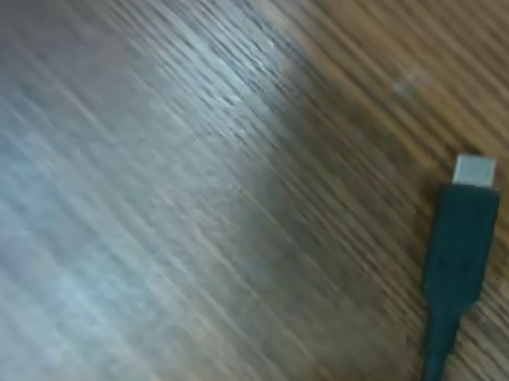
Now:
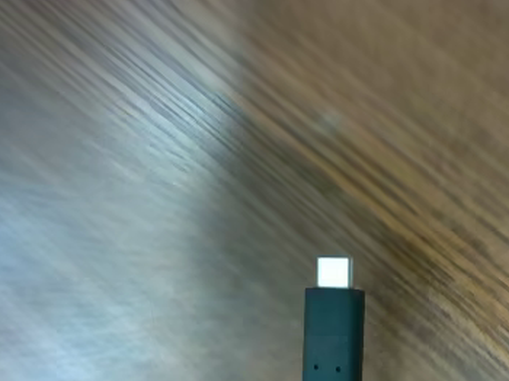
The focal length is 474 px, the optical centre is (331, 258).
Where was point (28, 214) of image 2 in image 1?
[64, 155]
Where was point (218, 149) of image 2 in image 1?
[278, 100]
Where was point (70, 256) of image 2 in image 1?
[107, 205]
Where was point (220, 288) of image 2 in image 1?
[268, 256]
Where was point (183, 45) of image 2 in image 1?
out of view
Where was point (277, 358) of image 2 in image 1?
[324, 338]
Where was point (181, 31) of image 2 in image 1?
out of view
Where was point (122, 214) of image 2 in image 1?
[167, 164]
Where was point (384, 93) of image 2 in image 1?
[477, 53]
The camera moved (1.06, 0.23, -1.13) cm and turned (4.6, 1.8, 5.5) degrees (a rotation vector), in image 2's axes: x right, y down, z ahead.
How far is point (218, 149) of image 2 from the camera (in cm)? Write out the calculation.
In image 1: (278, 100)
Lens distortion: small
Without the rotation = (278, 100) rotated by (-4.6, -1.8, -5.5) degrees = (251, 147)
Parallax in x = 251 - 218 = 33 px
Pixels from centre = 251 - 331 = -80 px
Depth = (focal length * move right - pixels from centre * move ahead) / parallax = (474 * 1.06 - (-80) * (-1.13)) / 33 = (502.44 - 90.4) / 33 = 412.04 / 33 = 12.5 cm
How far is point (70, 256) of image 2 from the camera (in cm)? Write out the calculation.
In image 1: (107, 205)
Lens distortion: small
Without the rotation = (107, 205) rotated by (-4.6, -1.8, -5.5) degrees = (87, 265)
Parallax in x = 87 - 70 = 17 px
Pixels from centre = 87 - 331 = -244 px
Depth = (focal length * move right - pixels from centre * move ahead) / parallax = (474 * 1.06 - (-244) * (-1.13)) / 17 = (502.44 - 275.72) / 17 = 226.72 / 17 = 13.3 cm
